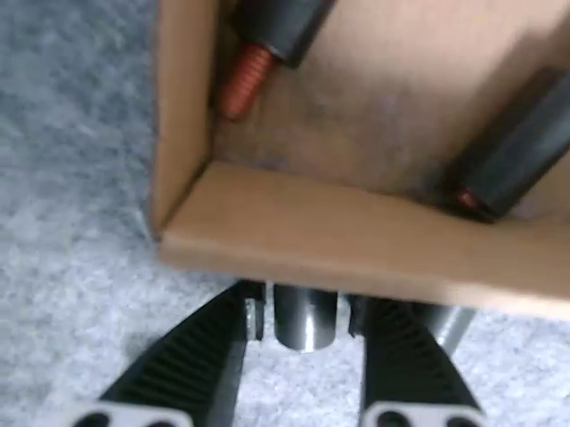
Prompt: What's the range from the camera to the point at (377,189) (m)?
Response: The depth is 0.104 meters.

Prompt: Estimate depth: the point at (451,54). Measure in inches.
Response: Maybe 3.7 inches.

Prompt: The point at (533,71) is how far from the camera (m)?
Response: That's 0.096 meters.

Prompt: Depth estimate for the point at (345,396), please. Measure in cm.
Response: 12.6 centimeters from the camera.

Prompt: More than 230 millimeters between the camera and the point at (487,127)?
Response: No.

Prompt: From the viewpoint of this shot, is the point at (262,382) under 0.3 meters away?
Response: Yes.

